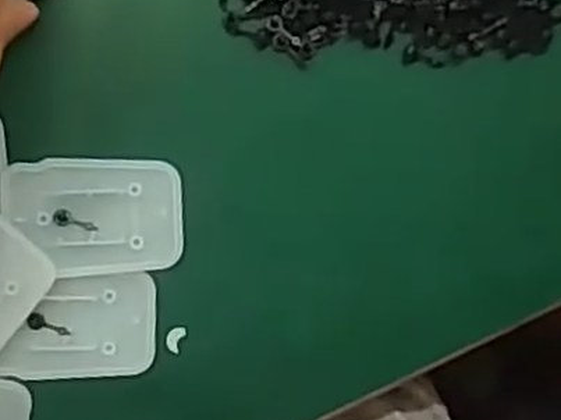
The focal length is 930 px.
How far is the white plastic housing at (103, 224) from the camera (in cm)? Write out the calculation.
Edge pixels: (1, 213), (182, 213)
True size ≈ 7.1 cm
Size in pixels = 182 − 1 = 181 px
Distance from the camera = focal length × true size ÷ size in pixels = 930 × 7.1 ÷ 181 = 36.5 cm
